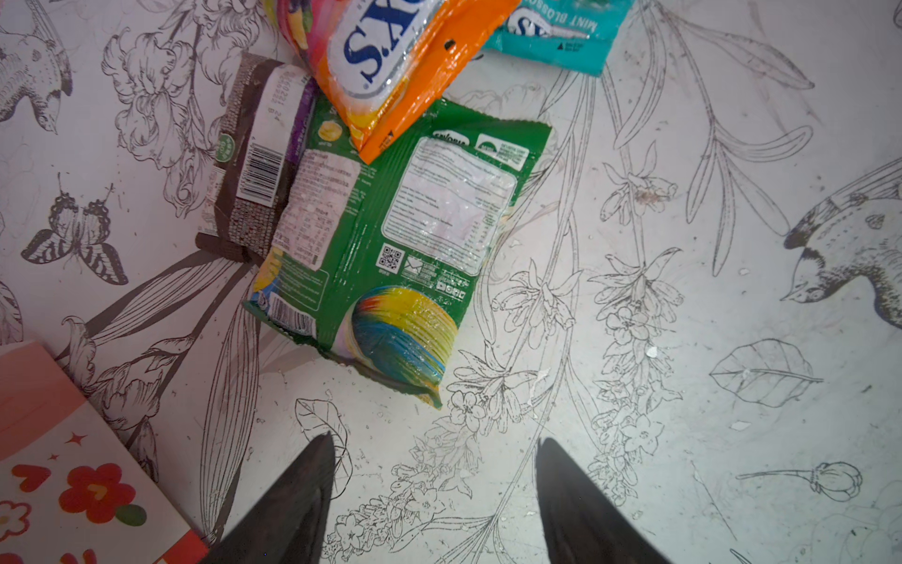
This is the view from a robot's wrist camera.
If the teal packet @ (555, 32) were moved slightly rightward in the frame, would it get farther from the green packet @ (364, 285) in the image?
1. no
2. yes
2. yes
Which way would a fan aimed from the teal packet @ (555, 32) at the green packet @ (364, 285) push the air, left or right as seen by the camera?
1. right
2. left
2. left
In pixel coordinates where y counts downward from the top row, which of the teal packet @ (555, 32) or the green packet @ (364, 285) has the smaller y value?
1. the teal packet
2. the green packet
1. the teal packet
